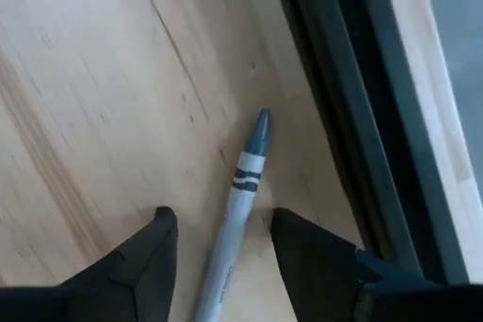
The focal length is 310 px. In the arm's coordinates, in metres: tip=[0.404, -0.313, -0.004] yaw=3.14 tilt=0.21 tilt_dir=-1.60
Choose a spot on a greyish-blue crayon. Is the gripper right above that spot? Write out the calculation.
Greyish-blue crayon: at (239, 223)
Going straight down, the gripper lands at: (231, 222)
Offset right in the picture ~ 0.001 m
Offset up in the picture ~ 0.003 m
Picture right, in the arm's axes = (cos(yaw), sin(yaw)) = (cos(3.14), sin(3.14)) = (-1.000, 0.002)
Picture up, in the arm's axes = (-sin(yaw), cos(yaw)) = (-0.002, -1.000)
Move = offset right * picture right + offset up * picture up = 0.001 * (-1.000, 0.002) + 0.003 * (-0.002, -1.000) = (-0.001, -0.003) m
Target = tip + move = (0.404, -0.313) + (-0.001, -0.003) = (0.403, -0.316) m
Length of the move = sqrt((-0.001)**2 + (-0.003)**2) = 0.003 m
Lined up (within 0.02 m)? 0.003 < 0.02, so yes
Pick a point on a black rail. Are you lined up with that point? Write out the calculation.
Black rail: at (348, 142)
Going straight down, the gripper lands at: (231, 222)
Offset right in the picture ~ 0.035 m
Offset up in the picture ~ 0.029 m
Picture right, in the arm's axes = (cos(yaw), sin(yaw)) = (cos(3.14), sin(3.14)) = (-1.000, 0.002)
Picture up, in the arm's axes = (-sin(yaw), cos(yaw)) = (-0.002, -1.000)
Move = offset right * picture right + offset up * picture up = 0.035 * (-1.000, 0.002) + 0.029 * (-0.002, -1.000) = (-0.035, -0.029) m
Target = tip + move = (0.404, -0.313) + (-0.035, -0.029) = (0.369, -0.342) m
Length of the move = sqrt((-0.035)**2 + (-0.029)**2) = 0.045 m
Lined up (within 0.02 m)? 0.045 >= 0.02, so no
